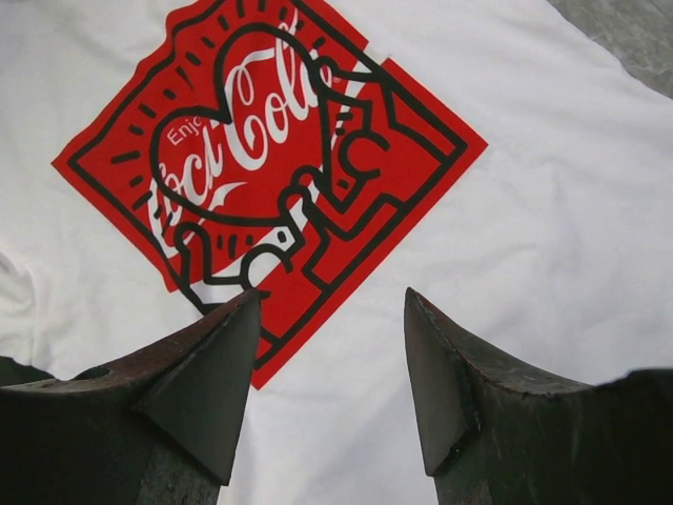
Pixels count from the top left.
the spot at 436,269 distance from lens	312 mm.
camera range to the spot at 548,287	307 mm.
camera range to the spot at 258,233	322 mm.
measured depth of the spot at 102,315	325 mm.
distance from the spot at 258,233 to the spot at 436,269	140 mm.
the spot at 116,127 camera distance	333 mm.
